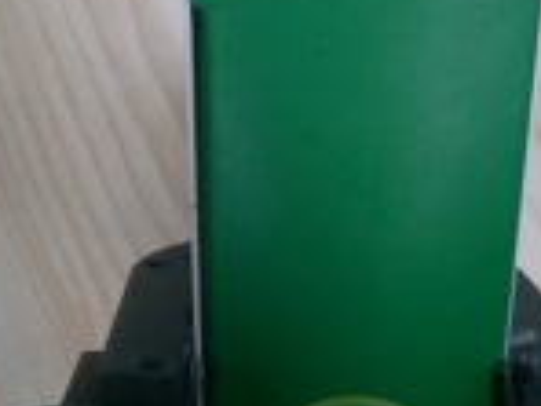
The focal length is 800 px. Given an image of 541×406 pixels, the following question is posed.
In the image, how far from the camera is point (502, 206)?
0.075 metres

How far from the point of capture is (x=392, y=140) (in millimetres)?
73

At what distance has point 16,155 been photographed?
252 mm

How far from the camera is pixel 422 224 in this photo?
0.246 ft

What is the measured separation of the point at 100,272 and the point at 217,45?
0.196m

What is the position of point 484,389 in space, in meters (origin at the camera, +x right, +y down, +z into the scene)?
(0.021, 0.019, 0.078)

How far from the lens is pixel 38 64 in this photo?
9.90 inches

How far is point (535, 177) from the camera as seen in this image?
274 millimetres

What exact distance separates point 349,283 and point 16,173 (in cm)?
19.8

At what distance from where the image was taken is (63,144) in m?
0.254

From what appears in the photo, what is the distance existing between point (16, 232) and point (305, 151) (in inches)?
7.82

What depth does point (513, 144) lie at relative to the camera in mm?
74

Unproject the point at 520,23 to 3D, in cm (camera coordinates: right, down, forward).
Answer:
(2.2, -1.6, 7.2)

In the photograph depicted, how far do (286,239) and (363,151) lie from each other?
11 mm

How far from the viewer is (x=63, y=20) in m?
0.252

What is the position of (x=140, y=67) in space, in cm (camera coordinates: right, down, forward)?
(-4.1, -4.3, 25.6)
